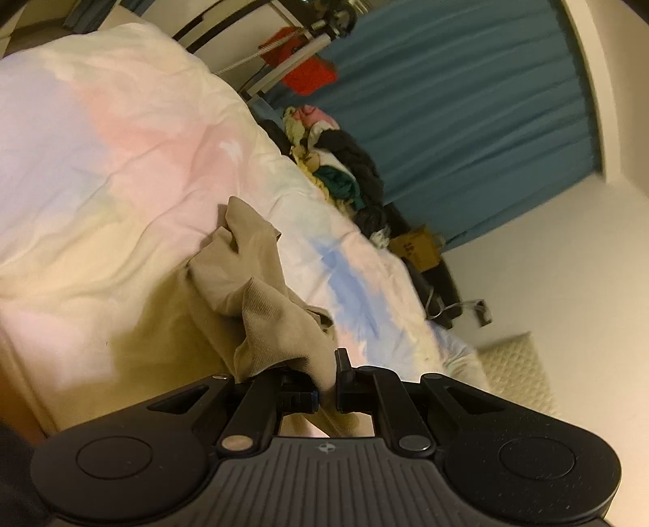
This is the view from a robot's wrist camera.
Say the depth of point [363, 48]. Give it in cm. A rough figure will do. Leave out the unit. 122
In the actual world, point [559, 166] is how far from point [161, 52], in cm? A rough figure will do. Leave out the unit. 244
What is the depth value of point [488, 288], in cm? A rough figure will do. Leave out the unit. 182
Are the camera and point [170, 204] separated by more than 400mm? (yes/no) no
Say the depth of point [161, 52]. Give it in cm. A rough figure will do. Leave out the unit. 37
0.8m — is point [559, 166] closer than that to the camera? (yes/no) no
